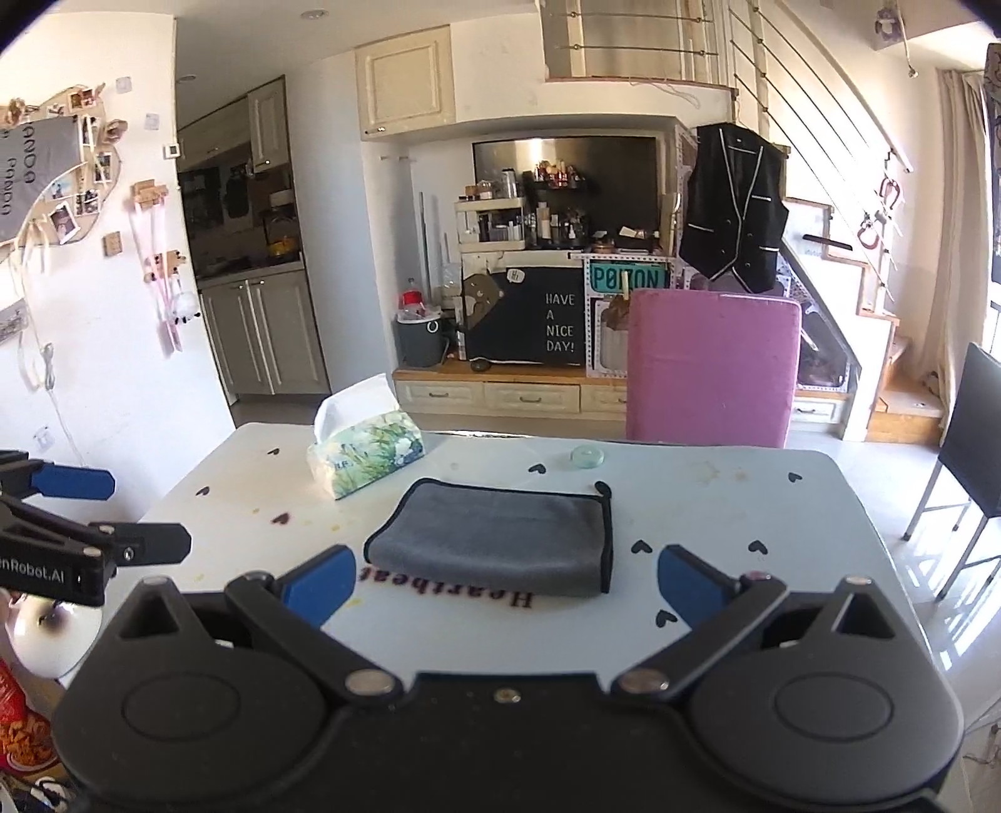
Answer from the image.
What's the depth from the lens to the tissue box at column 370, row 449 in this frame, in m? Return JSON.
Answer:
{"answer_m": 0.698}
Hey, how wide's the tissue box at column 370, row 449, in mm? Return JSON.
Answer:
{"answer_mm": 94}
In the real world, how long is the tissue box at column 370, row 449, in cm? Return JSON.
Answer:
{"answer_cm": 18.5}
